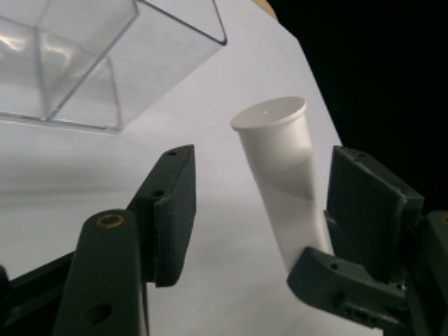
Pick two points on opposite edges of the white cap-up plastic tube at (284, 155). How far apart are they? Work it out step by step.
Actual size ≈ 6.2 cm
Edges: (264, 103), (320, 249)
Size in the image = √((320 − 264)² + (249 − 103)²) = 156 px
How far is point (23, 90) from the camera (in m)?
0.12
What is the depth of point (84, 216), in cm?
14.4
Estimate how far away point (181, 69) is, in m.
0.14
